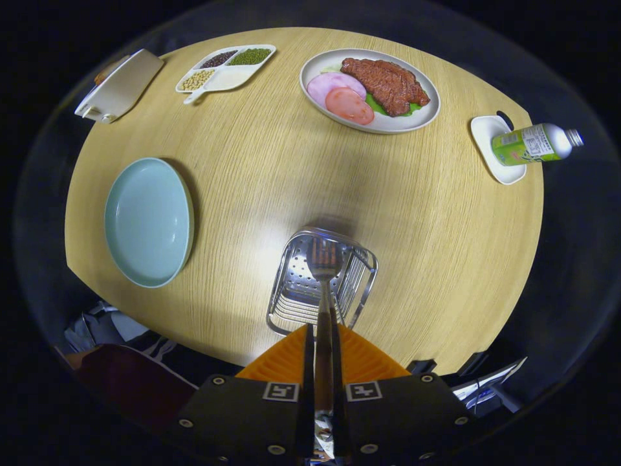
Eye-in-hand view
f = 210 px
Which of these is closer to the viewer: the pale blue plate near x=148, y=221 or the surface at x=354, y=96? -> surface at x=354, y=96
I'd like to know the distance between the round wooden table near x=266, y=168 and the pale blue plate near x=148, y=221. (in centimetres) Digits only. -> 20.5
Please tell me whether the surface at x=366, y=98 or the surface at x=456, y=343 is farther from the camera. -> surface at x=456, y=343
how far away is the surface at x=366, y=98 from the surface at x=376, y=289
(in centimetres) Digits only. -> 29.8
